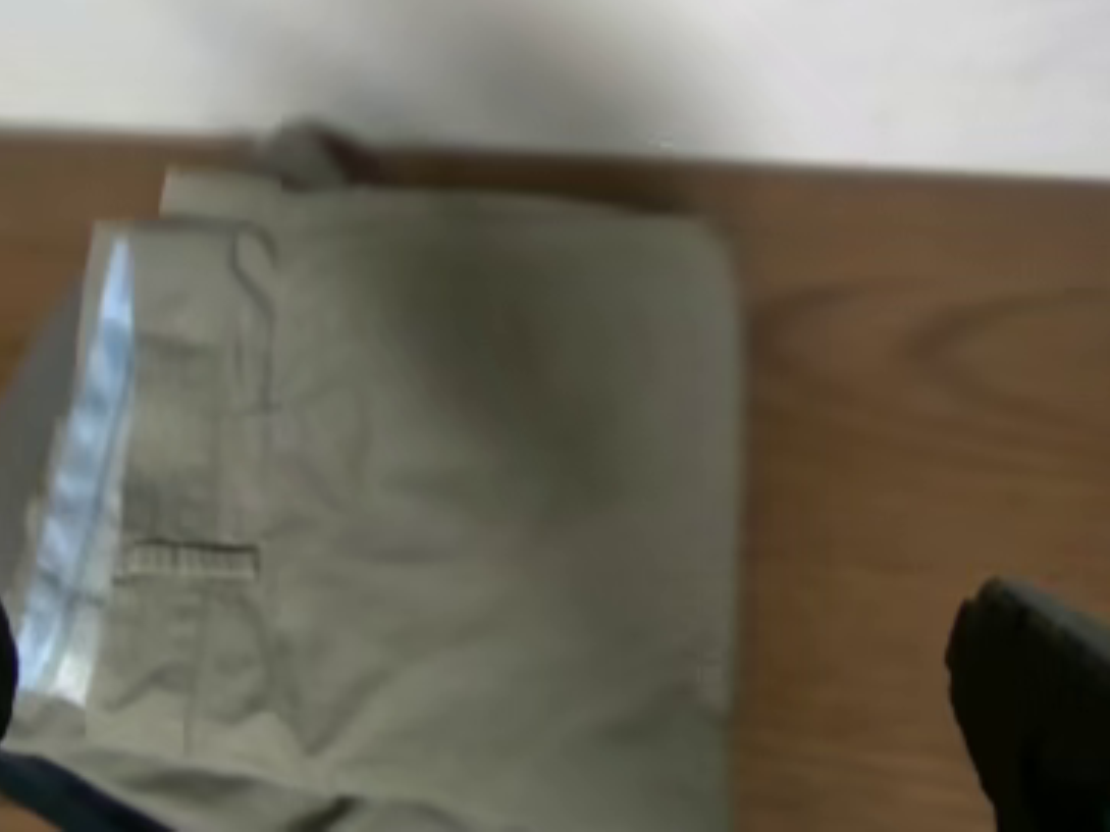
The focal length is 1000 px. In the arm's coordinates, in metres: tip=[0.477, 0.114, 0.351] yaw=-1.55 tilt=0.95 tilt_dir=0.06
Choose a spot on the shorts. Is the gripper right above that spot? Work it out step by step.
Shorts: at (417, 466)
Where the gripper would land: (520, 764)
Gap right in the image: about -0.041 m
Gap up in the image: about 0.108 m
Image right, in the arm's axes = (cos(yaw), sin(yaw)) = (cos(-1.55), sin(-1.55)) = (0.021, -1.000)
Image up, in the arm's axes = (-sin(yaw), cos(yaw)) = (1.000, 0.021)
Move = gap right * image right + gap up * image up = -0.041 * (0.021, -1.000) + 0.108 * (1.000, 0.021) = (0.107, 0.043) m
Goal = tip + move = (0.477, 0.114) + (0.107, 0.043) = (0.584, 0.157) m
Length of the move = sqrt(0.107^2 + 0.043^2) = 0.115 m
Lined up (within 0.02 m)? 0.115 >= 0.02, so no
